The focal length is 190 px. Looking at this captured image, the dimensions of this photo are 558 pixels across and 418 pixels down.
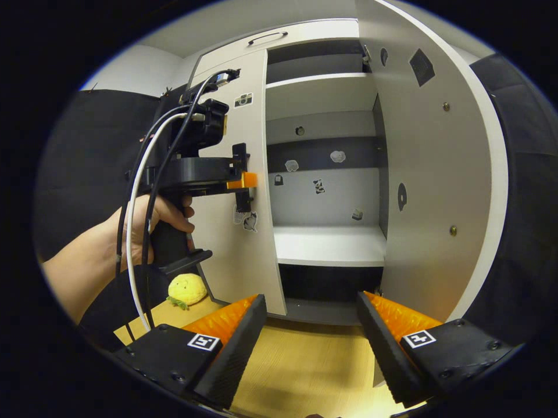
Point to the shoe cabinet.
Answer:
[308,40]

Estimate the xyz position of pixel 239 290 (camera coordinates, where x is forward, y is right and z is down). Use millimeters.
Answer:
(422, -106, 230)

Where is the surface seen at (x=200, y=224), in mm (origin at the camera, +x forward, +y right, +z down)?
(400, -181, 40)

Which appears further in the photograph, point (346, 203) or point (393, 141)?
point (346, 203)

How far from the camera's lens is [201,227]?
15.78 inches

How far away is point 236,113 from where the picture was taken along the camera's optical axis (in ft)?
1.094

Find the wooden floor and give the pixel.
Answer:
(308, 366)

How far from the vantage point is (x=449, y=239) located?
86 millimetres

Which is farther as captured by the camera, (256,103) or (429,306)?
(256,103)

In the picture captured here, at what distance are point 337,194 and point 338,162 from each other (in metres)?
0.116

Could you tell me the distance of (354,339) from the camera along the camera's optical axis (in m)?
0.358

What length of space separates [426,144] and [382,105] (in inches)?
7.83

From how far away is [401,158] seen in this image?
0.649 ft

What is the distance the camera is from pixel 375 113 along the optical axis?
0.435 metres

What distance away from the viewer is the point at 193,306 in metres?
0.504

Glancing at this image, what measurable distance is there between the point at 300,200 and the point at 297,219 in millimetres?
76

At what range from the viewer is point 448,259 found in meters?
0.084

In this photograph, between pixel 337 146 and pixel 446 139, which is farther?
pixel 337 146

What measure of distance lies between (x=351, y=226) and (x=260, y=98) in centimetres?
49.0

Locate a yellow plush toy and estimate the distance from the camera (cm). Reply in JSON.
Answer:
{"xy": [187, 289], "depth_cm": 51.0}
